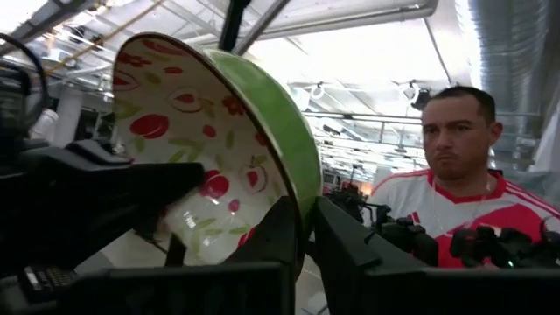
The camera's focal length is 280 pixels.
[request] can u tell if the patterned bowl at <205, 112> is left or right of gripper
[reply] left
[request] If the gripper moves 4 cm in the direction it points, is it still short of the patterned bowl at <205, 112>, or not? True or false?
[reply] true
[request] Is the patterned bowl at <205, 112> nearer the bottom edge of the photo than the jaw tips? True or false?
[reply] false
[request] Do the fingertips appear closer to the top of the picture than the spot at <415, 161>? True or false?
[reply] false
